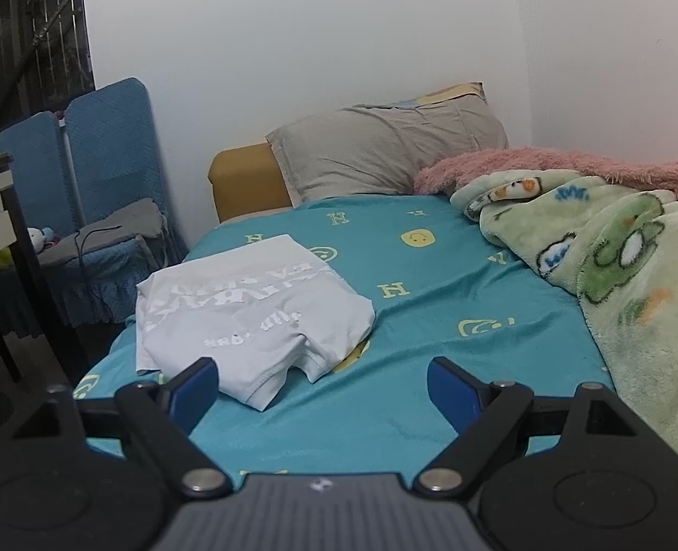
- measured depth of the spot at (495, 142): 43.6 inches
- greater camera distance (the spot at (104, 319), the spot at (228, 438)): The spot at (104, 319)
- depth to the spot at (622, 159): 31.5 inches
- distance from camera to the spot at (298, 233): 36.3 inches
